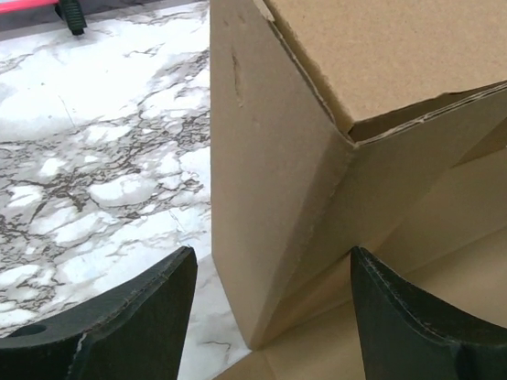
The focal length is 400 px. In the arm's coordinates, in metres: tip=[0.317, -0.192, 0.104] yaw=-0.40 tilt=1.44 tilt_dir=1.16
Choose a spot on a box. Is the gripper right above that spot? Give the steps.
Box: pixel (385, 80)
Spot straight below the gripper: (271, 256)
Error right in the picture ≈ 0.011 m
Error up in the picture ≈ -0.006 m (measured in the arm's xy plane; from this camera angle, the point appears above the landing spot)
Picture right, in the arm's axes = (cos(yaw), sin(yaw)) = (cos(-0.40), sin(-0.40)) = (0.921, -0.389)
Picture up, in the arm's axes = (-sin(yaw), cos(yaw)) = (0.389, 0.921)
Move = error right * picture right + error up * picture up = 0.011 * (0.921, -0.389) + (-0.006) * (0.389, 0.921) = (0.008, -0.010) m
New position = tip + move = (0.317, -0.192) + (0.008, -0.010) = (0.325, -0.202) m
Length of the move = sqrt(0.008^2 + (-0.010)^2) = 0.013 m
Lined up (within 0.02 m)? 0.013 < 0.02, so yes
